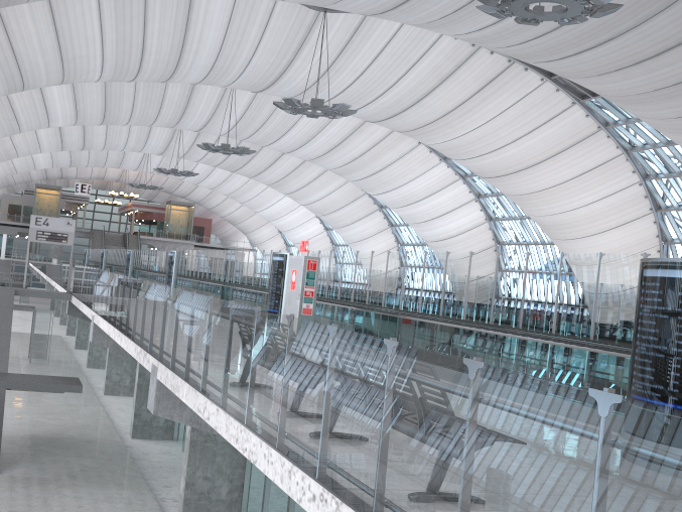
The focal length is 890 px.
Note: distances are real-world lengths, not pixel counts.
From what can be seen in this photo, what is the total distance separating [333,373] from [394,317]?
10.6 meters

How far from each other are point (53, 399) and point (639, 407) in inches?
1482

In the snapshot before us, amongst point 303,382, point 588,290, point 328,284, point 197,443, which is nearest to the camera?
point 303,382

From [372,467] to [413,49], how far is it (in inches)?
1677

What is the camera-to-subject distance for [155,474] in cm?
2700

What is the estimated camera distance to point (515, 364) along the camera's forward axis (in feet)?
41.4

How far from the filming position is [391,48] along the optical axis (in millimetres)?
45956

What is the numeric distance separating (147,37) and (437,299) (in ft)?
97.9

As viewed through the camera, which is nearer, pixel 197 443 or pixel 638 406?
pixel 638 406

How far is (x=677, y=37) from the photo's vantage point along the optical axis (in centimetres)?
3341

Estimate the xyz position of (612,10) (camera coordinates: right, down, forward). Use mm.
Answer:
(7208, -6525, 24450)

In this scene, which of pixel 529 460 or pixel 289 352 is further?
pixel 289 352

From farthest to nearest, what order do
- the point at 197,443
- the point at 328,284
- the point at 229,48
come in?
the point at 229,48
the point at 328,284
the point at 197,443

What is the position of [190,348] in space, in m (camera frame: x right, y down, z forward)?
(-1.77, 1.09, 10.40)

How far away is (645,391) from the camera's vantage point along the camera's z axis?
826 cm

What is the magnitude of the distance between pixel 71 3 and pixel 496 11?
894 inches

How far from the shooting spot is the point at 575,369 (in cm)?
1135

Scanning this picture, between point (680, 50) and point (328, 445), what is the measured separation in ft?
105

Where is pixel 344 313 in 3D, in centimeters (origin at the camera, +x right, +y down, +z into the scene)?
(6, 122, 1891)

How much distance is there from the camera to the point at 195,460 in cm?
2276

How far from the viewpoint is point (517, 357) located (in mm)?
12596

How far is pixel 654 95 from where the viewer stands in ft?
124

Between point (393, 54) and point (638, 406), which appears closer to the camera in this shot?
point (638, 406)
